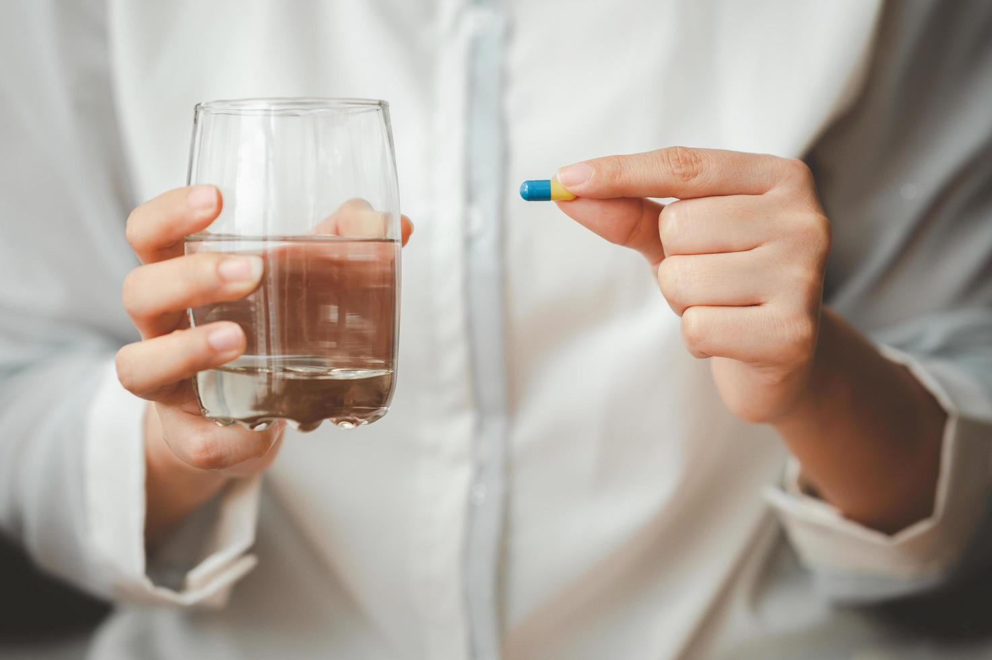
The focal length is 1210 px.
I'd like to know the width of the clear glass tumbler @ (304, 253). A rough figure will do.
The true width of the clear glass tumbler @ (304, 253) is 69 millimeters.
How much does the clear glass tumbler @ (304, 253) measure along its longest side? A rough figure will do.
Judging from the image, the clear glass tumbler @ (304, 253) is about 110 millimeters long.
What depth would a depth sensor at the camera report for the clear glass tumbler @ (304, 253)? A rough figure will do.
The camera's distance to the clear glass tumbler @ (304, 253) comes out to 395 millimeters.
